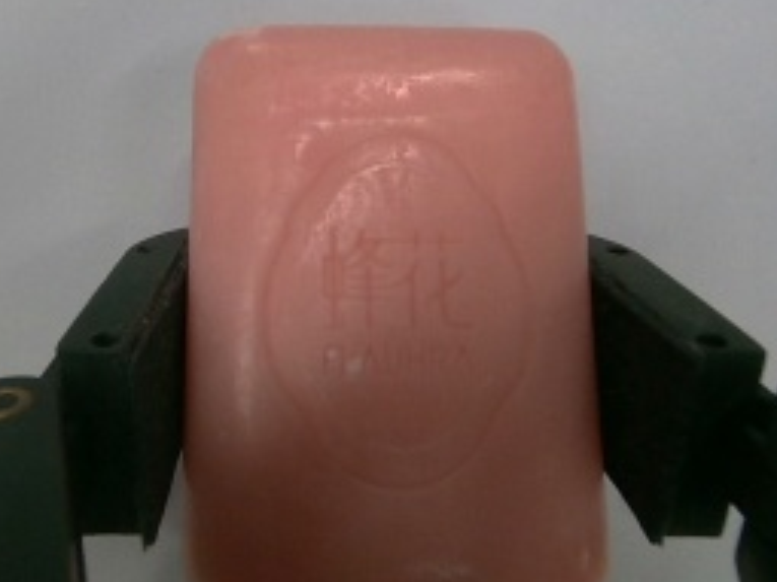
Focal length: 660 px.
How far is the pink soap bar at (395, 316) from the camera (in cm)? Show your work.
Real span ~ 5.0 cm
Opposite edges: (190, 316), (589, 316)
Span in the image = 589 - 190 = 399 px
Distance from the camera = focal length * real span / span in the image = 660 * 5.0 / 399 = 8.3 cm
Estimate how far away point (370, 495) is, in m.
0.077
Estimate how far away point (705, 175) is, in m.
0.114
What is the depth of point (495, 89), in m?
0.083
